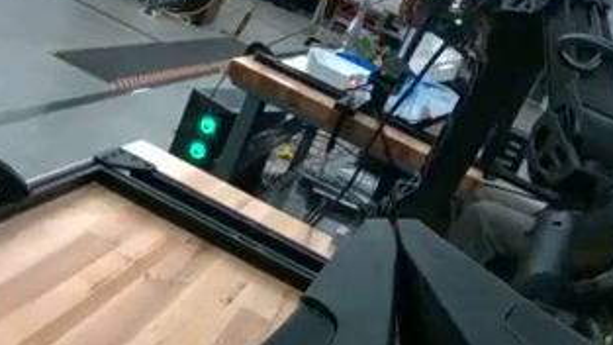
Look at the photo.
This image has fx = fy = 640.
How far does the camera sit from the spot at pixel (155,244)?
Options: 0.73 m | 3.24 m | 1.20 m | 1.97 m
0.73 m
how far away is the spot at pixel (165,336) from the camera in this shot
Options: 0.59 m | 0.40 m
0.59 m
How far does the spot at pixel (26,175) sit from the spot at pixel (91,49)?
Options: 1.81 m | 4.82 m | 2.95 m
1.81 m
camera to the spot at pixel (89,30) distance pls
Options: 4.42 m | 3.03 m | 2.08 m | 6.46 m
4.42 m
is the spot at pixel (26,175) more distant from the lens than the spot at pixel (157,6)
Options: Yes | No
No
